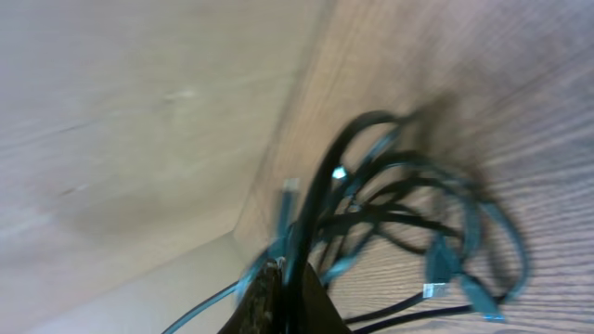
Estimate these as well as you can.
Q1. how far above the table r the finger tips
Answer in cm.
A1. ~13.0 centimetres

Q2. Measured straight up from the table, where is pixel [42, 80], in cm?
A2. ~18.2 centimetres

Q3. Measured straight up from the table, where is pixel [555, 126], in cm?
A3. ~0.0 centimetres

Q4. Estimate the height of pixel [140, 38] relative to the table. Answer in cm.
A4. ~12.9 centimetres

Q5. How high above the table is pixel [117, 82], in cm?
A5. ~14.8 centimetres

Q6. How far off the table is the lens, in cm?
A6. ~15.7 centimetres

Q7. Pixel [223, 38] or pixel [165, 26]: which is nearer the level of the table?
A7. Pixel [223, 38]

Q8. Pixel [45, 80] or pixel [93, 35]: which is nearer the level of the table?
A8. Pixel [93, 35]

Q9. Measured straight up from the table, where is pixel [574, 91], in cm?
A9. ~0.0 centimetres

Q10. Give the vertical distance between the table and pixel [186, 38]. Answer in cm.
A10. ~10.2 centimetres

